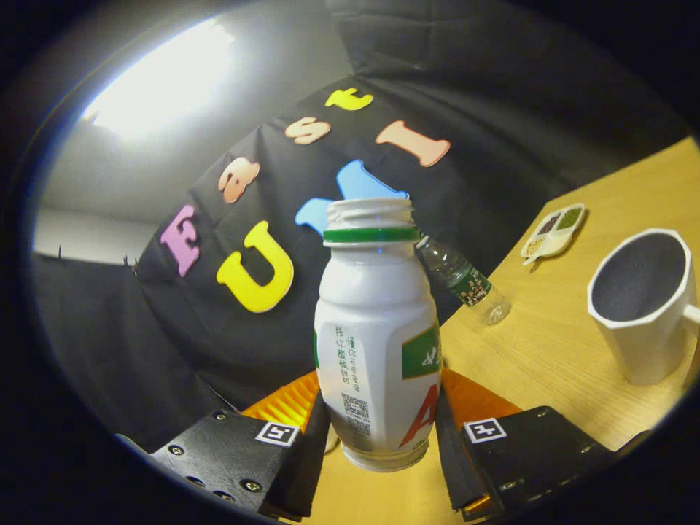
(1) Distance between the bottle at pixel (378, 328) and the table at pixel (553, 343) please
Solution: Around 23.9 cm.
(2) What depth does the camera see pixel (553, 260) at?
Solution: Around 33.1 cm.
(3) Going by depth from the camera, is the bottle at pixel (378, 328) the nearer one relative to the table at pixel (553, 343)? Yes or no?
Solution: Yes.
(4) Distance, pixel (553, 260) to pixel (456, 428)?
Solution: Around 44.2 cm.
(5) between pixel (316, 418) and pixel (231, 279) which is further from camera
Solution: Pixel (231, 279).
